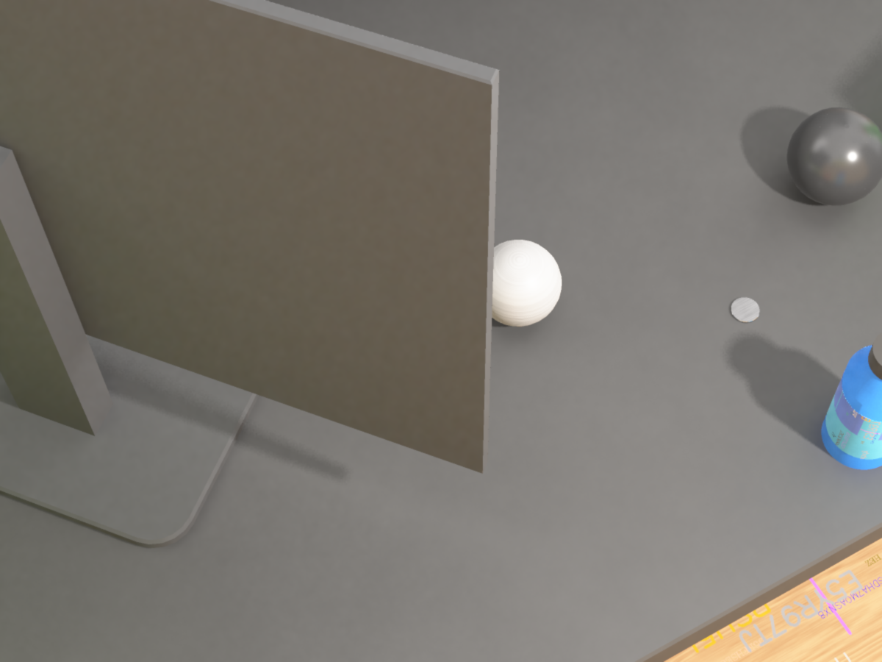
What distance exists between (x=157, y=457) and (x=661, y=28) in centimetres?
49.6

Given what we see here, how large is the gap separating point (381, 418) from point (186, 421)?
0.180m

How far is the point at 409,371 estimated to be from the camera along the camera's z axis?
33.22 inches

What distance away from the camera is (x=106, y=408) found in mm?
1028

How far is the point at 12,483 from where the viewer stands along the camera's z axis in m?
1.008

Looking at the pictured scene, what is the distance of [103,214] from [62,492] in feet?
0.812

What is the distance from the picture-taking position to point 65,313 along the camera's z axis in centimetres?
92.4

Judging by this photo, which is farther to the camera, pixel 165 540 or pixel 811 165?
pixel 811 165

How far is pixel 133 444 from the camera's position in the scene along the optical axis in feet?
3.351

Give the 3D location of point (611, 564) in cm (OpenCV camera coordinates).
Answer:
(10.4, 14.3, 98.7)

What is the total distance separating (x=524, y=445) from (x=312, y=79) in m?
0.423

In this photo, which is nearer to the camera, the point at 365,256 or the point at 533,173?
the point at 365,256

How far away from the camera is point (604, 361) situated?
1.059 metres

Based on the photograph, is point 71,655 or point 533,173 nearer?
point 71,655

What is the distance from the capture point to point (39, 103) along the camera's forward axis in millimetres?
758

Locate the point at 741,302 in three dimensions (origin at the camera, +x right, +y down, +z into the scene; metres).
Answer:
(0.201, -0.019, 1.078)

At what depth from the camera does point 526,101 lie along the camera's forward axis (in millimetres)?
1169

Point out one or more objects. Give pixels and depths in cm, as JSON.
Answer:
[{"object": "ball", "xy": [523, 283], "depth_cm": 102.9}]
